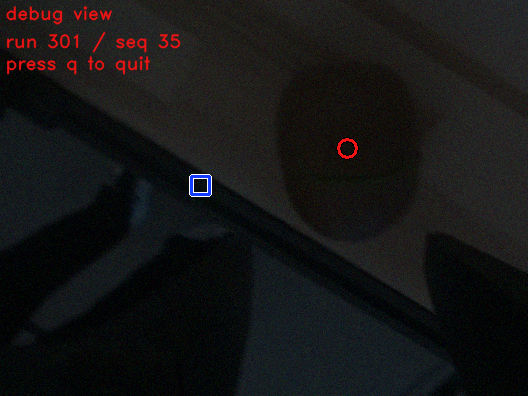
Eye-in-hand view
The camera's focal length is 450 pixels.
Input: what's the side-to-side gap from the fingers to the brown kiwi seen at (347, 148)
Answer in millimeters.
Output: 6 mm to the right
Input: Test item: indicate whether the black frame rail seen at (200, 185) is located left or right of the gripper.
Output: left
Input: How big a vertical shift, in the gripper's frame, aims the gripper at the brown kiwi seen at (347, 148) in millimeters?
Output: 13 mm up
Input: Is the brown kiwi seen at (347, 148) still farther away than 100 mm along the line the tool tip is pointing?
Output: no
